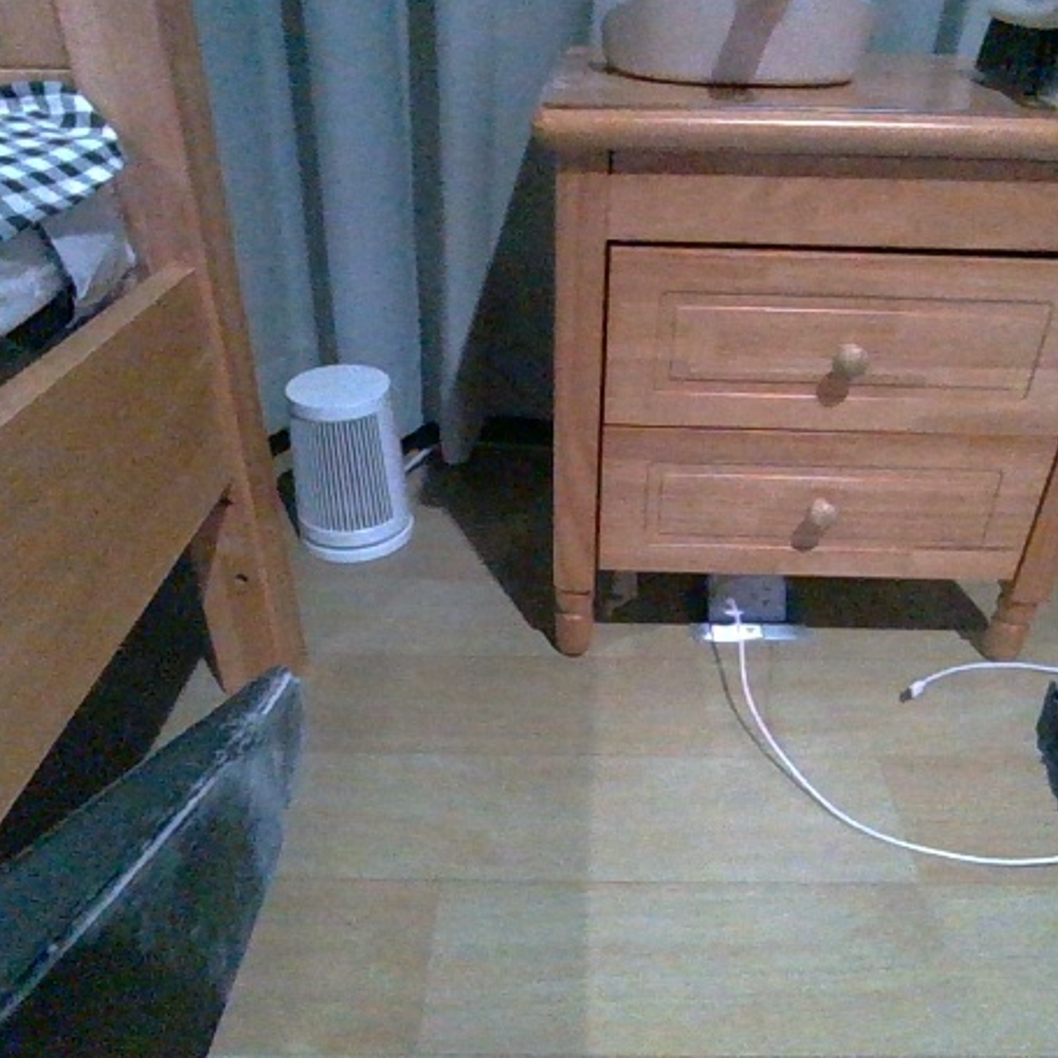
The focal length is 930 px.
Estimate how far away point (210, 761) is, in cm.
8.1
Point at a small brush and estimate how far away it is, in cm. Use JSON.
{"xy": [1054, 26], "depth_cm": 69.3}
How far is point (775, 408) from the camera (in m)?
0.75
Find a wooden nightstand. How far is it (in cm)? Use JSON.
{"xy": [863, 347], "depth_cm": 71.6}
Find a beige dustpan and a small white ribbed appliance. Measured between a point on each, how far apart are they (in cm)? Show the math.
Beige dustpan: pixel (738, 31), depth: about 66.9 cm
Small white ribbed appliance: pixel (347, 459), depth: about 96.0 cm
Difference across the image: about 46.2 cm
Depth difference = 96.0 - 66.9 = 29.1 cm
Total distance = sqrt(difference across the image^2 + depth difference^2) = sqrt(46.2^2 + 29.1^2) = 54.6 cm
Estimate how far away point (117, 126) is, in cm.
56.6
